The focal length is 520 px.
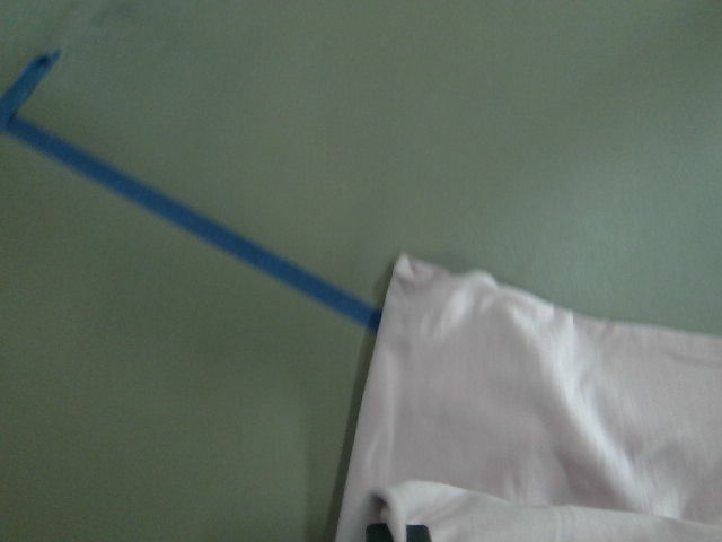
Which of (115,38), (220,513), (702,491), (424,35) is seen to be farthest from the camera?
(424,35)

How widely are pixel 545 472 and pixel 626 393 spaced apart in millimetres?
57

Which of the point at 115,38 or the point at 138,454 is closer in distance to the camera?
the point at 138,454

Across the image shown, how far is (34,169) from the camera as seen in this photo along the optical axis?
0.240 m

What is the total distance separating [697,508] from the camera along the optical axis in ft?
0.788

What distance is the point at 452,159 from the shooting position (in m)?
0.276

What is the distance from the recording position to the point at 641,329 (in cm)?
26.2

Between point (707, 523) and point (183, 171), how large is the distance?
294mm

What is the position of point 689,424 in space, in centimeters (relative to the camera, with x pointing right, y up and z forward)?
(15.8, -7.2, 25.1)

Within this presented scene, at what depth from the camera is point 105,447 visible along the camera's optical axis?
0.694 ft

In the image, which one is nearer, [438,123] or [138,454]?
[138,454]

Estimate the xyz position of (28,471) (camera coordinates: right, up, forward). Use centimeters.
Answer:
(-13.1, -7.8, 20.5)

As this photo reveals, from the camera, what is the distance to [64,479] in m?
0.206

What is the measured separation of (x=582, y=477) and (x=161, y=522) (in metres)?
0.180

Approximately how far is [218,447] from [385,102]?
0.621ft

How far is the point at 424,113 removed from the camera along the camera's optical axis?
28.2 centimetres

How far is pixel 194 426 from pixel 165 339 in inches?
1.55

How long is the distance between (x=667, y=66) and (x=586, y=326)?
180mm

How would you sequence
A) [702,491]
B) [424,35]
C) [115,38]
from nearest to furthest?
1. [702,491]
2. [115,38]
3. [424,35]

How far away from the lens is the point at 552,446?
237 millimetres

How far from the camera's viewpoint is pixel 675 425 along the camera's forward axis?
0.820 ft

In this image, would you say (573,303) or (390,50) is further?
(390,50)

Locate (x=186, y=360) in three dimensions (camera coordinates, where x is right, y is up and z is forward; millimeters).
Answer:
(-75, -37, 226)
